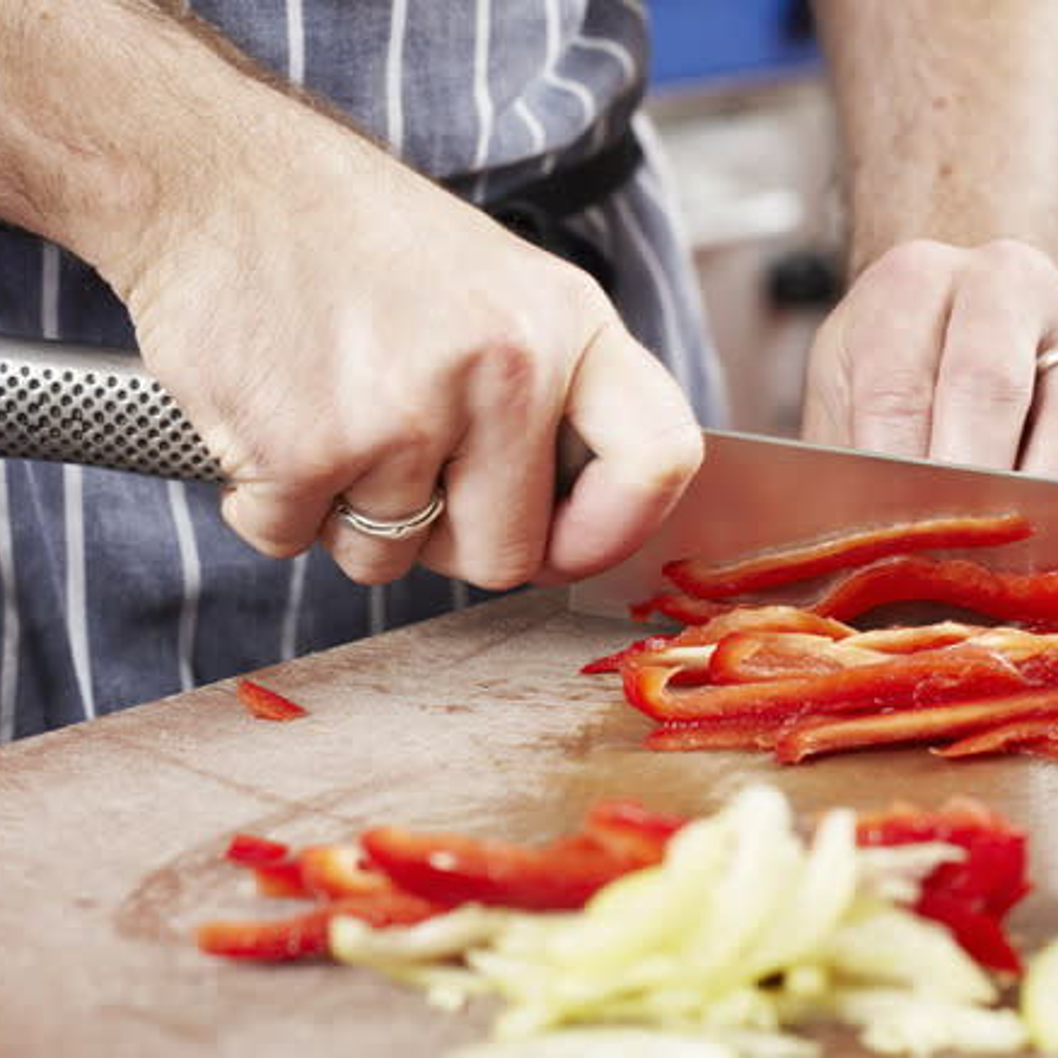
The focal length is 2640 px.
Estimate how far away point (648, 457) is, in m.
0.506
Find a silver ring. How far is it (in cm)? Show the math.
Position in the image: (392, 525)
Edge pixels: (341, 520), (440, 515)
Size in pixels = sqrt((440 - 341)^2 + (520 - 515)^2) = 99 px
True size ≈ 2.0 cm
Depth = focal length * true size / size in pixels = 2640 * 2.0 / 99 = 53.3 cm
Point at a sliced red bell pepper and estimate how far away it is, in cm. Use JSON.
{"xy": [967, 713], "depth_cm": 52.0}
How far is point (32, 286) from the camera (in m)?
0.593
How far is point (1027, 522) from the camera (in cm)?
56.6
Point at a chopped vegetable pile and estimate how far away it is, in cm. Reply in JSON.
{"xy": [902, 665], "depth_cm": 52.6}
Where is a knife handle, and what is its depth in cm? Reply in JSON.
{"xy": [112, 411], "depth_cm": 53.2}
